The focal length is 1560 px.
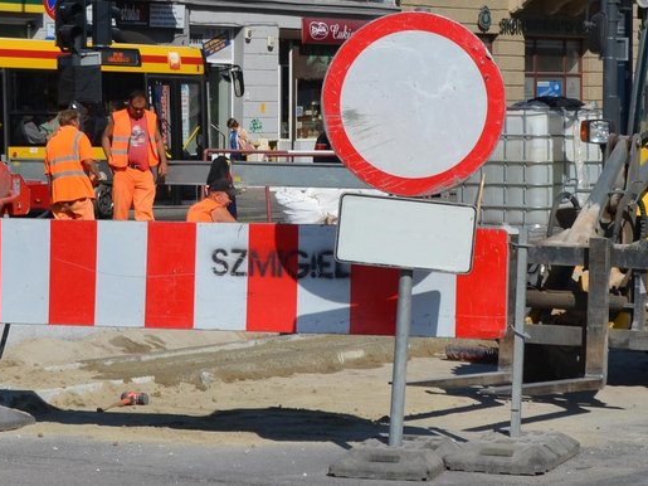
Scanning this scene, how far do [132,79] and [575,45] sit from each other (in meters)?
17.9

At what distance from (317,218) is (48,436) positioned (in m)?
11.8

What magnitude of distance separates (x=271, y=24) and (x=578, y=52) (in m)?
9.63

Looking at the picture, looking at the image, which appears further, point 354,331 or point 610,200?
point 610,200

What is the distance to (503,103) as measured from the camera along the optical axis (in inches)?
296

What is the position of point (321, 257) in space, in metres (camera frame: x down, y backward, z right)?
(0.08, -8.23, -0.01)

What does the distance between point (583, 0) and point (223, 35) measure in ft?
32.8

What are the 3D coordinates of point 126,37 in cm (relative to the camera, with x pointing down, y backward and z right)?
(-406, -3087, -390)

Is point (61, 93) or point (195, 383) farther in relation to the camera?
point (61, 93)

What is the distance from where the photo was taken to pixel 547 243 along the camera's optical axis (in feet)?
32.1

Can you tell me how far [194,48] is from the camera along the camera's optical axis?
2920cm

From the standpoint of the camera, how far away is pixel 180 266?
8380 mm

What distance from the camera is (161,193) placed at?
25081 mm

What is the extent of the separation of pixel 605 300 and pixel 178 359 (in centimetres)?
375

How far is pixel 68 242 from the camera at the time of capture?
27.9ft

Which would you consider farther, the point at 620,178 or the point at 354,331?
the point at 620,178

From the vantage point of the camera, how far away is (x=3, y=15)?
33.4m

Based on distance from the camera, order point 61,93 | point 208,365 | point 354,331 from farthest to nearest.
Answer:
1. point 61,93
2. point 208,365
3. point 354,331

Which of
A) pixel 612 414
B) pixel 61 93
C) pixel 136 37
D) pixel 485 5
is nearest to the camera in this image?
pixel 612 414

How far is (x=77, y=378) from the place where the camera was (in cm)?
1064

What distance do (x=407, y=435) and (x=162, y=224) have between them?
5.67ft

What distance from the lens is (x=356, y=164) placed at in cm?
746

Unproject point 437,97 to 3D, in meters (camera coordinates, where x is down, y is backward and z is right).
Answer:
(-0.70, -7.48, 0.54)
